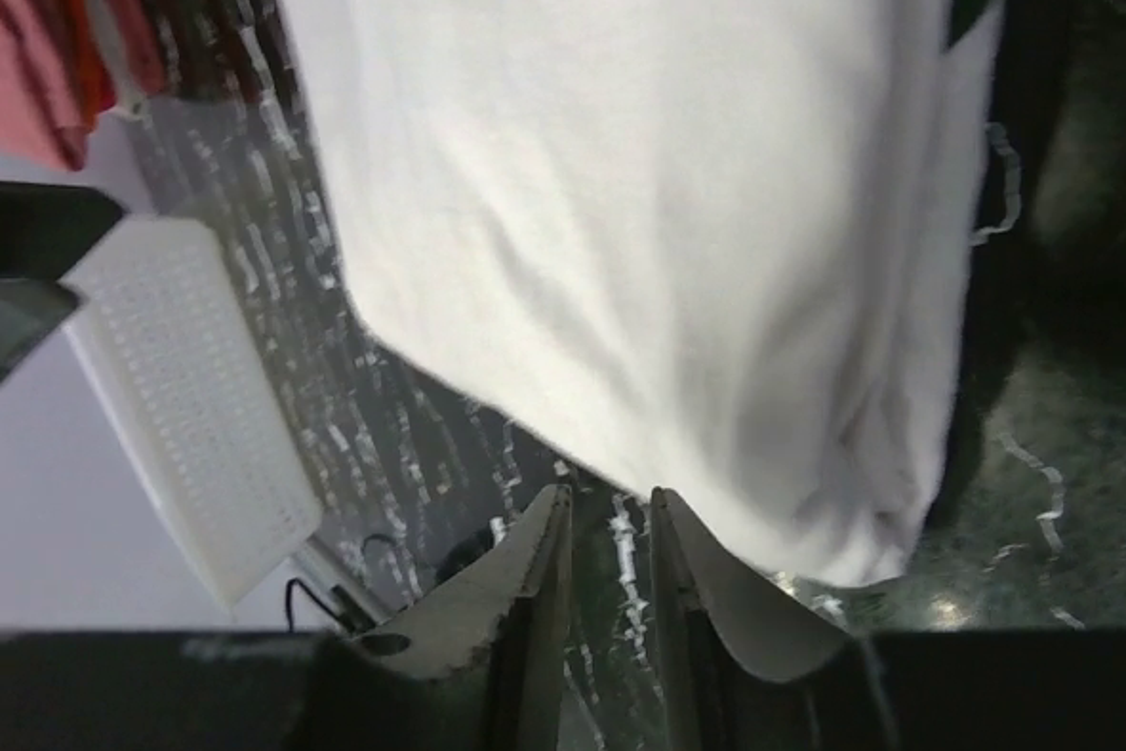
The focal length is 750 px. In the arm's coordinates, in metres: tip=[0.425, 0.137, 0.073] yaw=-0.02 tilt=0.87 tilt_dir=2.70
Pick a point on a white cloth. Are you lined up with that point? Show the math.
White cloth: pixel (654, 182)
Spot straight below the gripper: (697, 449)
Gap right in the picture ≈ -0.017 m
Gap up in the picture ≈ 0.055 m
Picture right, in the arm's axes = (cos(yaw), sin(yaw)) = (cos(-0.02), sin(-0.02)) = (1.000, -0.020)
Picture up, in the arm's axes = (-sin(yaw), cos(yaw)) = (0.020, 1.000)
Move = gap right × picture right + gap up × picture up = -0.017 × (1.000, -0.020) + 0.055 × (0.020, 1.000) = (-0.016, 0.055) m
New position = tip + move = (0.425, 0.137) + (-0.016, 0.055) = (0.409, 0.192) m
Length of the move = √((-0.016)² + 0.055²) = 0.057 m
Lined up (within 0.02 m)? 0.057 ≥ 0.02, so no
